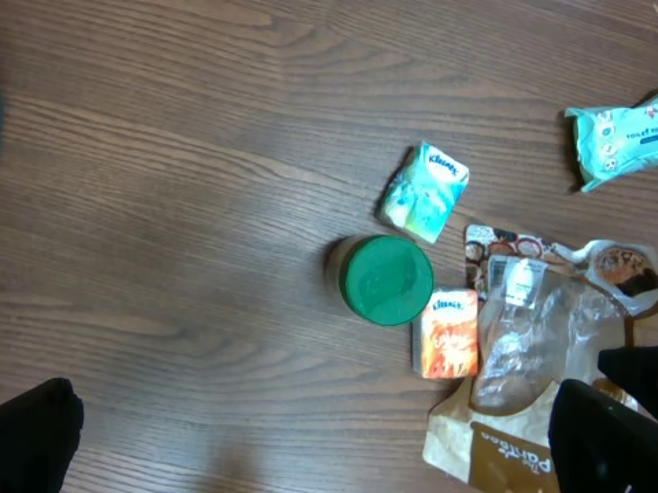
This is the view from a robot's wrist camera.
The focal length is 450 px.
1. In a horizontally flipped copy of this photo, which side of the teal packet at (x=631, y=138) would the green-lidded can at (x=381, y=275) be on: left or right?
right
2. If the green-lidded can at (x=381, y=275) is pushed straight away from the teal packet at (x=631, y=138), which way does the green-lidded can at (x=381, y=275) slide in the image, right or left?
left
